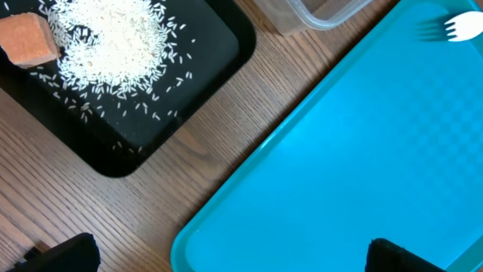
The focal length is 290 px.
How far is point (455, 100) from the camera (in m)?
0.307
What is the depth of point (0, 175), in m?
0.279
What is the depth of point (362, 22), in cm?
28.4
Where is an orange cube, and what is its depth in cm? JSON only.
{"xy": [21, 31], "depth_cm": 23.2}
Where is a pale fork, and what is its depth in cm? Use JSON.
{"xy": [472, 22], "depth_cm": 27.1}
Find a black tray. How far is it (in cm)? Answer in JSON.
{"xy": [219, 26], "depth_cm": 27.0}
